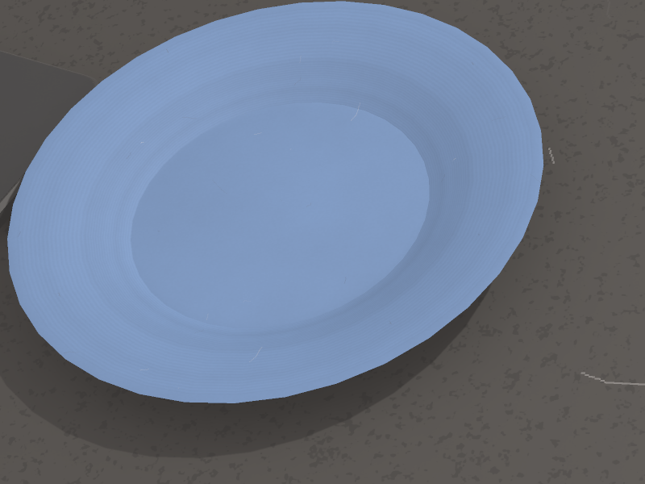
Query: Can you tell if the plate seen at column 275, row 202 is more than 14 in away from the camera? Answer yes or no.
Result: yes
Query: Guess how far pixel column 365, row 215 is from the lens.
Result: 26.3 in
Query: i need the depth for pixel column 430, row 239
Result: 25.6 in
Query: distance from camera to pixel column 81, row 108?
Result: 28.2 in
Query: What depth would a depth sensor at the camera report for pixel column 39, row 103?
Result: 28.9 in
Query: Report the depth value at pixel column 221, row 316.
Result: 25.7 in
